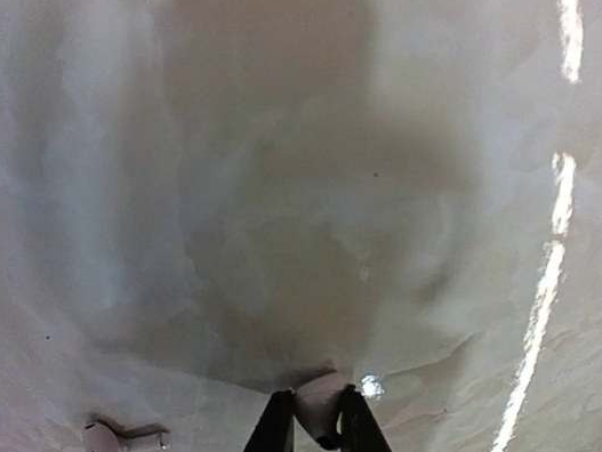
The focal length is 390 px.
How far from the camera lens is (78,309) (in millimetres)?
86

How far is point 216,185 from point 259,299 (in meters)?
0.028

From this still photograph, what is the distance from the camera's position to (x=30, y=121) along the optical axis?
2.50 inches

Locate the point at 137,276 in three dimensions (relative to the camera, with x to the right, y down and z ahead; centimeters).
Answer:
(-3.6, 1.2, 8.1)

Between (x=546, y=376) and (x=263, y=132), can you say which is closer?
(x=263, y=132)

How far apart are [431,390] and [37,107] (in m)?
0.123

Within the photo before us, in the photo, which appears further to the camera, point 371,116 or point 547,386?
point 547,386

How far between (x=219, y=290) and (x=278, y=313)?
0.014 metres

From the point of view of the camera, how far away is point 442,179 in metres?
0.072

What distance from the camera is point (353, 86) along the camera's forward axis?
63 millimetres

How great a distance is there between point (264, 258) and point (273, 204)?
1.2 centimetres

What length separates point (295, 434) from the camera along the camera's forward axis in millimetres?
112

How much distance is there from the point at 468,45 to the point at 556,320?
8.2 cm

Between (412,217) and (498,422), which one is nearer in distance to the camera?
(412,217)

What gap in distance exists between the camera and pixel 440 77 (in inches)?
2.45

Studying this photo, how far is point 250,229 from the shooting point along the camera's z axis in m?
0.076

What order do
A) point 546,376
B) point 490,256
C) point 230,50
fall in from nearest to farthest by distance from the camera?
1. point 230,50
2. point 490,256
3. point 546,376

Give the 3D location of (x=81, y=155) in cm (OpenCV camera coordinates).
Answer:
(-4.3, -1.3, 6.7)

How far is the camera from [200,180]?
71 millimetres

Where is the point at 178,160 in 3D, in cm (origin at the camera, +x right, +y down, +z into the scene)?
(-2.3, -1.2, 6.9)

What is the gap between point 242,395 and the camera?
10.2cm

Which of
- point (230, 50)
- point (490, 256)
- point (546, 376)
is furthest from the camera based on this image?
point (546, 376)

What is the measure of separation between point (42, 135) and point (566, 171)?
0.111 m
